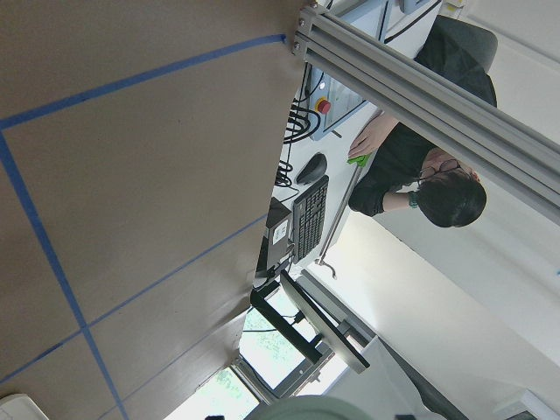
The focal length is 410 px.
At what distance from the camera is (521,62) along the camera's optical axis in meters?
2.101

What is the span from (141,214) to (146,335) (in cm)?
34.7

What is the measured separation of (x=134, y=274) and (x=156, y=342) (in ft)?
0.927

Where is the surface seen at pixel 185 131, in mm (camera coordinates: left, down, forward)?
(119, -101, 514)

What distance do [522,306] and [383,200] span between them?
130.6cm

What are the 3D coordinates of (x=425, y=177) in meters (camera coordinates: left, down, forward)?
(-0.507, -0.120, 1.415)

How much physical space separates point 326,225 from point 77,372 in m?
1.056

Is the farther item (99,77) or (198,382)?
(198,382)

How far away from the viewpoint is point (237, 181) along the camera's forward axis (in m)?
0.678

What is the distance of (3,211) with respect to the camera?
397 millimetres

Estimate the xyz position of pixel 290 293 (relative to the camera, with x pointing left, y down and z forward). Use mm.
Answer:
(-28, 231, 1147)

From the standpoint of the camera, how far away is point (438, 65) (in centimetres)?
117.8

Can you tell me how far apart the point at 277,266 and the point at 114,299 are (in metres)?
0.753

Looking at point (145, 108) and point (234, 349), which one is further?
point (234, 349)

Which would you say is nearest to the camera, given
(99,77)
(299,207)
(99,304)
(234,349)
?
(99,77)

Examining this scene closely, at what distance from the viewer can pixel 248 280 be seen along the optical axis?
1020 millimetres

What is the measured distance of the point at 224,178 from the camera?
0.644m

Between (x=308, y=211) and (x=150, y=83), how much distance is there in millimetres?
890

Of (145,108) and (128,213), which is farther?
(128,213)

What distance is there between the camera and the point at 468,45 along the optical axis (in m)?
1.241

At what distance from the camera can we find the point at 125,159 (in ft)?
1.543

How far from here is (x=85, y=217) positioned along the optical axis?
48.1cm

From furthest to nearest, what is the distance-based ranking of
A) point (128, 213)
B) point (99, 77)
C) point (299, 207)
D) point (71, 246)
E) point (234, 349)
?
point (234, 349) > point (299, 207) > point (128, 213) > point (71, 246) > point (99, 77)
